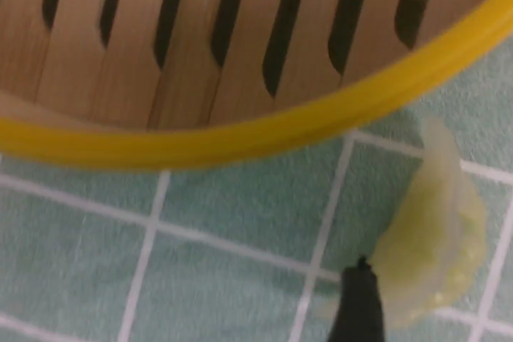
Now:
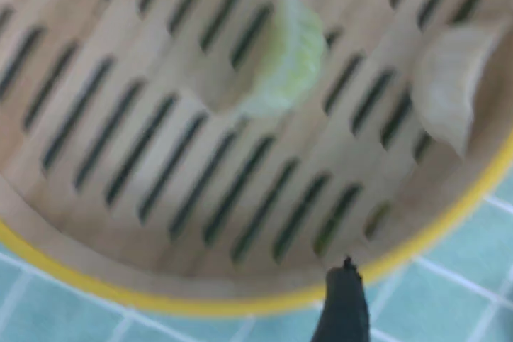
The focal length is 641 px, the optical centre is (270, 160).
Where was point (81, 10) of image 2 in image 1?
out of view
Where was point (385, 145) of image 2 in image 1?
out of view
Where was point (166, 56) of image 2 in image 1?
out of view
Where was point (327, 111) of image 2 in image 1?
out of view
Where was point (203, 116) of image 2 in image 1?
out of view
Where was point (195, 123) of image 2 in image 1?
out of view
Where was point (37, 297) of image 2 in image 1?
[13, 218]
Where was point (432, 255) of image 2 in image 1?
out of view
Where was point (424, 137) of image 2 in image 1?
out of view
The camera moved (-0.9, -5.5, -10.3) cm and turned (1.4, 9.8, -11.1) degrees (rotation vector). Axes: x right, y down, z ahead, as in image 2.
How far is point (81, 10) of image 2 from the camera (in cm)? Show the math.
Match in image 1: out of view, so can't triangulate
Estimated depth: about 23.6 cm
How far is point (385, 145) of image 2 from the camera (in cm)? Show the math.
Match in image 1: out of view, so can't triangulate
Estimated depth: about 25.0 cm
